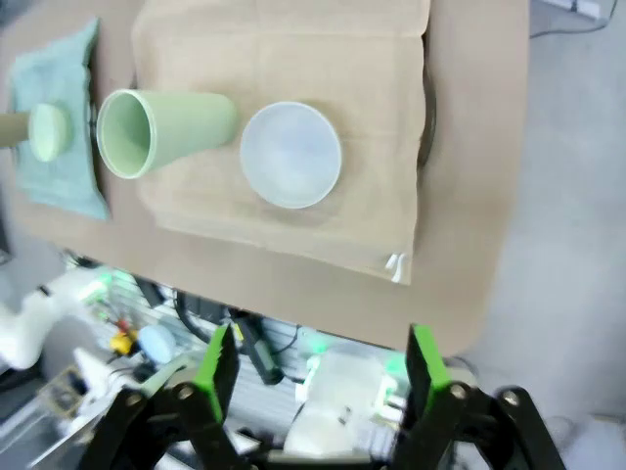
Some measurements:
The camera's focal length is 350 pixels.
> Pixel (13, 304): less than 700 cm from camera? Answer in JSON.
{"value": true}
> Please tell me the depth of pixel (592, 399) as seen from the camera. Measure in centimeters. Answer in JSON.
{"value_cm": 124.4}
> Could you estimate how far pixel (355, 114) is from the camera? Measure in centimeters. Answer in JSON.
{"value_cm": 37.4}
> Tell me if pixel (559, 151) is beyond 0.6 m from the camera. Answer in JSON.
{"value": true}
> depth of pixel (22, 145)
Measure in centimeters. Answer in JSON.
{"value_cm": 64.1}
